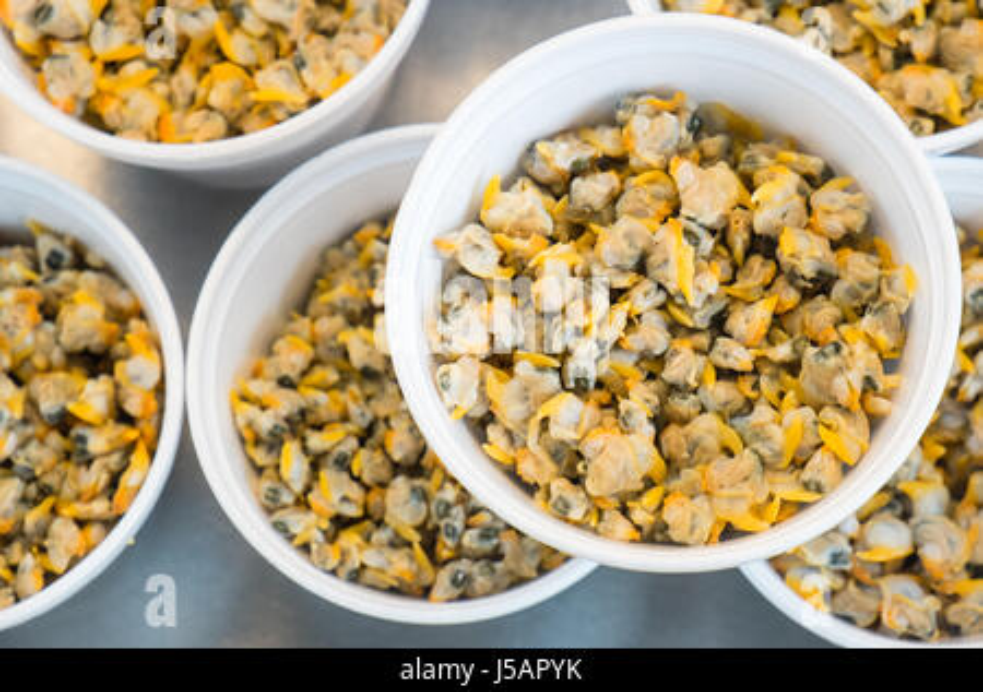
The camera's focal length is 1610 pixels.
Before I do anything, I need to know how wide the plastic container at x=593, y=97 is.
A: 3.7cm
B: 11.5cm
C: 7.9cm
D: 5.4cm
B
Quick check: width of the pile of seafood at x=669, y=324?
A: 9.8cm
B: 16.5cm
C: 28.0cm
A
